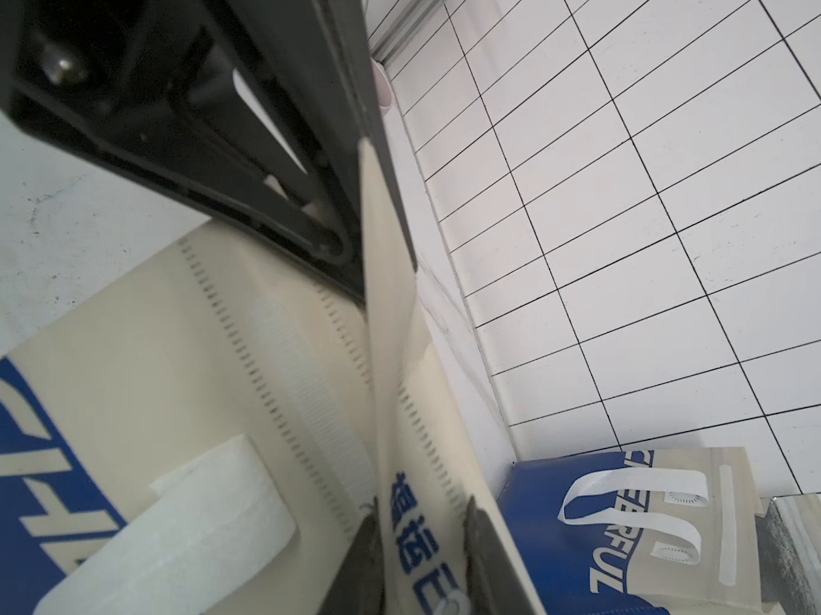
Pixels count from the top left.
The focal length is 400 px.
For alignment with the white handle at x=628, y=478, would you move the gripper left or right?
Right.
What is the projected distance from the fingertips to the white handle at x=628, y=478 along the approach direction (cm)?
23.3 cm.
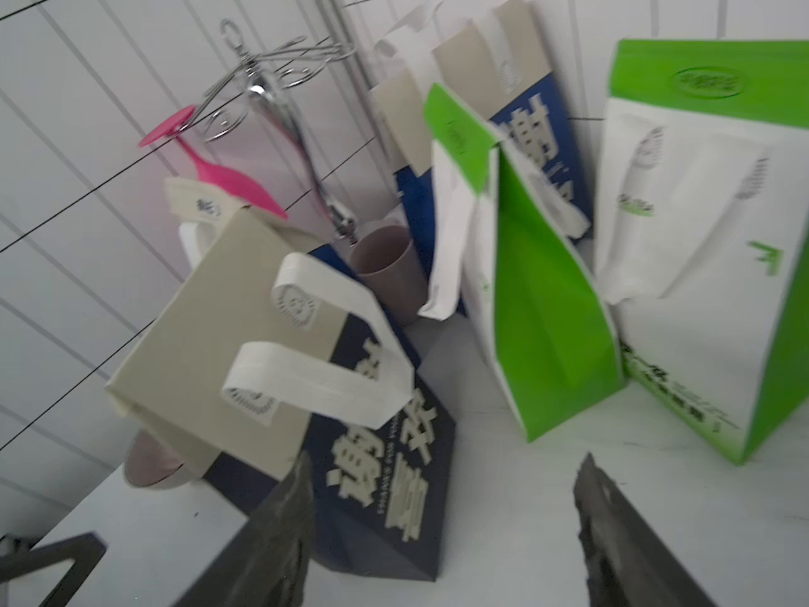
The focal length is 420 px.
For alignment with the white handle at x=272, y=371, would you move the gripper left or right?
Left.
What is the projected distance from the fingertips to the white handle at x=272, y=371 along the approach direction (cm)?
10.3 cm.
